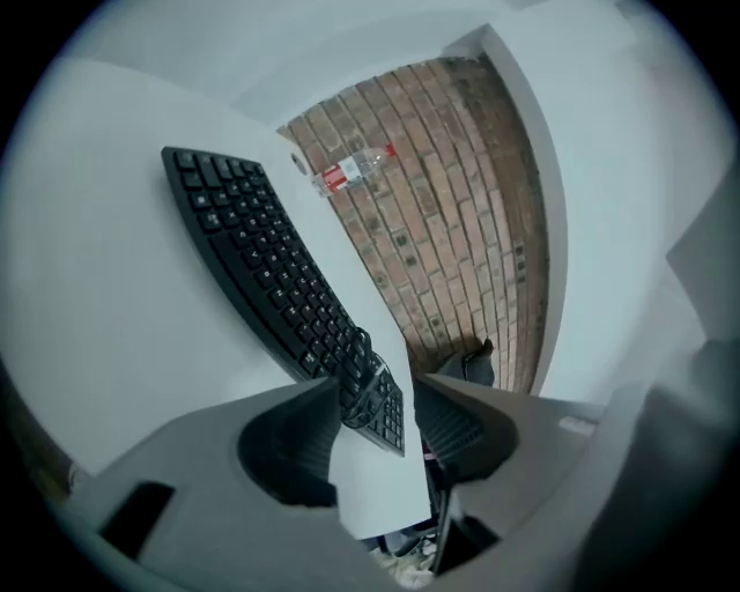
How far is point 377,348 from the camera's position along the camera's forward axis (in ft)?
1.37

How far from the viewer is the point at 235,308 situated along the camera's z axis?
119 mm

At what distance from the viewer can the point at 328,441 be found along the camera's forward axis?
0.263 ft

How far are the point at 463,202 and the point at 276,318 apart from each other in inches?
25.59

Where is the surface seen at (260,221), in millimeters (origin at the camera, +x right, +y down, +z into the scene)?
(-118, -77, 157)

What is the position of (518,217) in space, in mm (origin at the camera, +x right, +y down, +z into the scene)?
(567, -300, 534)

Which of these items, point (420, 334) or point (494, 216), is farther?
point (420, 334)

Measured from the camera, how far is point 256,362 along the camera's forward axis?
0.407 ft

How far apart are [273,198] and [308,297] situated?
0.14m

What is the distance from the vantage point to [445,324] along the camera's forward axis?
76.7 centimetres

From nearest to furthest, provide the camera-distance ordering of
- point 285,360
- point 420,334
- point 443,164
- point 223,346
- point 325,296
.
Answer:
point 223,346 → point 285,360 → point 325,296 → point 443,164 → point 420,334

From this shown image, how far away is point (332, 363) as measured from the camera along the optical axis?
183mm

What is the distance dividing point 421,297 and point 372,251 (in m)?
0.28

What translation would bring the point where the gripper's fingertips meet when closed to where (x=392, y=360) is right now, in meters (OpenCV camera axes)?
(0.048, 0.138, 0.379)

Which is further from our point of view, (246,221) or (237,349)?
(246,221)

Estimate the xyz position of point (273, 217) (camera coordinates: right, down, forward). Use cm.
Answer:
(-11.6, -8.9, 17.8)

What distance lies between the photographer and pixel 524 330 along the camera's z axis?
0.79m

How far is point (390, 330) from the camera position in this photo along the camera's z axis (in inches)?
24.34

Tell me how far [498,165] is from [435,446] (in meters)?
0.78

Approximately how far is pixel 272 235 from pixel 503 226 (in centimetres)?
74.8

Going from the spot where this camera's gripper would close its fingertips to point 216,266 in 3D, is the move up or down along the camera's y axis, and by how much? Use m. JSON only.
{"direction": "up", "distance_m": 0.075}

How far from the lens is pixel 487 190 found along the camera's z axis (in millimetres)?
500

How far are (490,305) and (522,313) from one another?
0.758 feet

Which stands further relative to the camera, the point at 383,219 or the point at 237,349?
the point at 383,219

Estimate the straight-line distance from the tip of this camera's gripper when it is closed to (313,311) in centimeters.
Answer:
11.6

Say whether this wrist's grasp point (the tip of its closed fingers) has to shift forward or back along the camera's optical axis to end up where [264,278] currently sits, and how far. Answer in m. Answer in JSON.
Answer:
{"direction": "forward", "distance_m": 0.031}

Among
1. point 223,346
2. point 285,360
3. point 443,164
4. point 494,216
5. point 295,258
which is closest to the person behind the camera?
point 223,346
